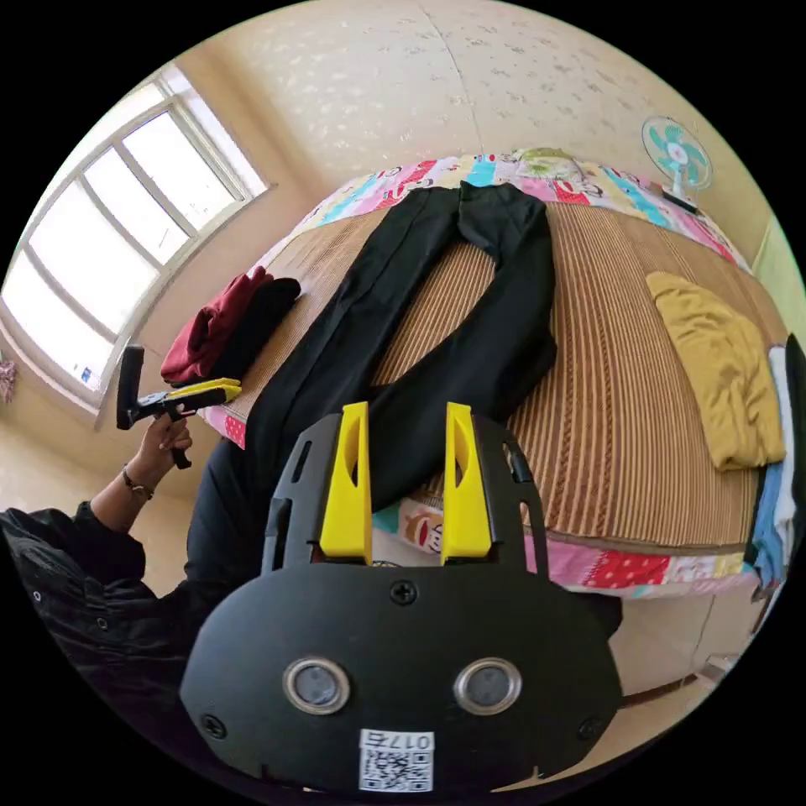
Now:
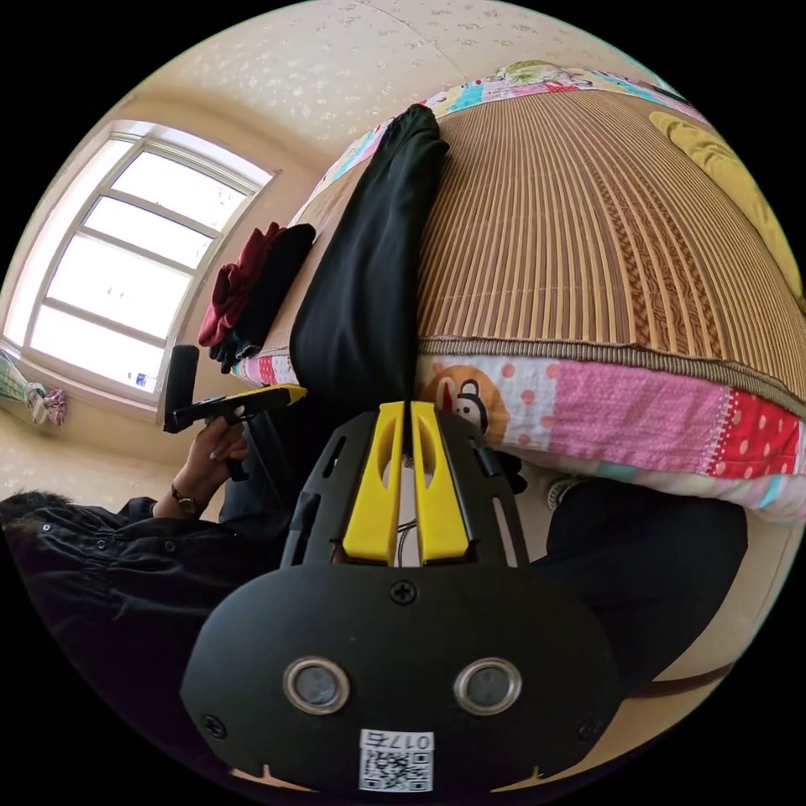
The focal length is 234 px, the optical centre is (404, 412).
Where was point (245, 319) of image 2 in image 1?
[215, 370]
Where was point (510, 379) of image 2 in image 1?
hidden
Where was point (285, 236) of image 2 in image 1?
[270, 287]
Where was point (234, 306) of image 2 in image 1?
[208, 356]
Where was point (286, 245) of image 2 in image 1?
[269, 298]
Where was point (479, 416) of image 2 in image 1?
hidden
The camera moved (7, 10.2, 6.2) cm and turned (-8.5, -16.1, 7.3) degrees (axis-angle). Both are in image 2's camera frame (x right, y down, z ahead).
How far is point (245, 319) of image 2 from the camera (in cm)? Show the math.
In image 1: (215, 370)
Lens distortion: too large to triangulate
Depth by eye ≈ 46.6 cm
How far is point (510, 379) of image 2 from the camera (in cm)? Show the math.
In image 1: hidden, so can't triangulate
Depth by eye ≈ 15.4 cm
